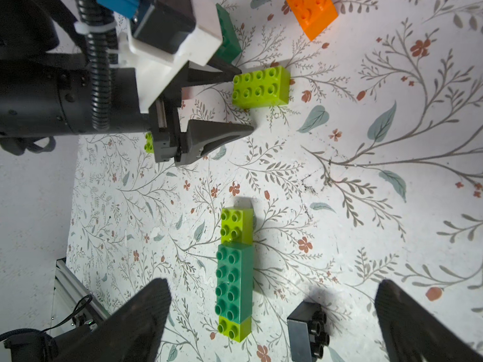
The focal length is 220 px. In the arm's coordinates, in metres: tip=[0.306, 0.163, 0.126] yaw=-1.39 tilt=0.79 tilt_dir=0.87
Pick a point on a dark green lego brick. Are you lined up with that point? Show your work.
Dark green lego brick: at (235, 253)
Where the gripper would land if lowered vertically: (345, 245)
Error right in the picture ~ -0.093 m
Error up in the picture ~ -0.010 m
Picture right, in the arm's axes = (cos(yaw), sin(yaw)) = (cos(-1.39), sin(-1.39)) = (0.180, -0.984)
Picture up, in the arm's axes = (-sin(yaw), cos(yaw)) = (0.984, 0.180)
Move = error right * picture right + error up * picture up = -0.093 * (0.180, -0.984) + (-0.010) * (0.984, 0.180) = (-0.027, 0.090) m
New position = tip + move = (0.306, 0.163) + (-0.027, 0.090) = (0.279, 0.253) m
Distance to move = sqrt((-0.027)**2 + 0.090**2) = 0.094 m
Lined up (within 0.02 m)? 0.094 >= 0.02, so no
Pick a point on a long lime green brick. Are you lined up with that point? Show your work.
Long lime green brick: at (259, 87)
Where the gripper would land if lowered vertically: (345, 245)
Error right in the picture ~ -0.078 m
Error up in the picture ~ 0.147 m
Picture right, in the arm's axes = (cos(yaw), sin(yaw)) = (cos(-1.39), sin(-1.39)) = (0.180, -0.984)
Picture up, in the arm's axes = (-sin(yaw), cos(yaw)) = (0.984, 0.180)
Move = error right * picture right + error up * picture up = -0.078 * (0.180, -0.984) + 0.147 * (0.984, 0.180) = (0.131, 0.103) m
New position = tip + move = (0.306, 0.163) + (0.131, 0.103) = (0.437, 0.266) m
Distance to move = sqrt(0.131**2 + 0.103**2) = 0.167 m
Lined up (within 0.02 m)? 0.167 >= 0.02, so no
